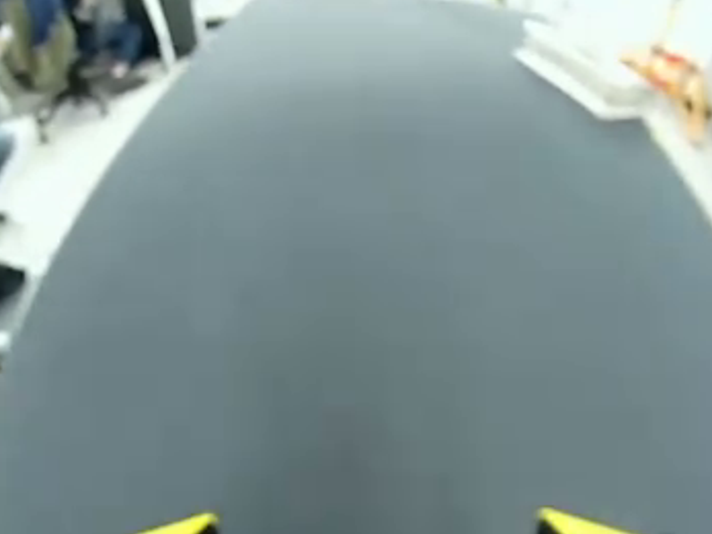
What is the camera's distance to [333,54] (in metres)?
0.573

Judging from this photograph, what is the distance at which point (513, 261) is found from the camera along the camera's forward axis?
323mm

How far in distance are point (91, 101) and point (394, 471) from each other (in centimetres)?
283.1

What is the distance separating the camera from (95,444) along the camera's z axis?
0.713 ft

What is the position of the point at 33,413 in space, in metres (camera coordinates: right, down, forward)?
(-0.222, 0.085, 0.227)

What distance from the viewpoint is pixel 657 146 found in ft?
1.636

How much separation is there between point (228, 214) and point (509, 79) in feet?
1.465

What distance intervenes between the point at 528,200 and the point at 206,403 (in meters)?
0.313

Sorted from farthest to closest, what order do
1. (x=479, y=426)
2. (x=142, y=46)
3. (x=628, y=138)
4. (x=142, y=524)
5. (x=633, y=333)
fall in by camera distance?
(x=142, y=46)
(x=628, y=138)
(x=633, y=333)
(x=479, y=426)
(x=142, y=524)

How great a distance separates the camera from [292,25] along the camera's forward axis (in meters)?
0.670

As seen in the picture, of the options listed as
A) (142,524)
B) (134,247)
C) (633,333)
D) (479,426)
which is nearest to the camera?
(142,524)

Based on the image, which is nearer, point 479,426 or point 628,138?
point 479,426

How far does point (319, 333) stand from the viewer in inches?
10.77

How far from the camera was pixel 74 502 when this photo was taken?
192mm

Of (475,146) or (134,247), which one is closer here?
(134,247)

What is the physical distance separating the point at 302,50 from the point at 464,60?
232 millimetres

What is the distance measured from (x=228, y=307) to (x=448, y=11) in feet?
2.629

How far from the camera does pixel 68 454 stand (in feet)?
0.693

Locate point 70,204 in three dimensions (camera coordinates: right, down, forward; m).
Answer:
(-1.203, -0.330, 1.576)

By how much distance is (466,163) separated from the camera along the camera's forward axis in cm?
40.4

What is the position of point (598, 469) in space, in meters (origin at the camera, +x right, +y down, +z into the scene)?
(0.150, 0.117, 0.217)

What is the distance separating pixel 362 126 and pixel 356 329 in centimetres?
24.6

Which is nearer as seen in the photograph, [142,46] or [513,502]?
[513,502]
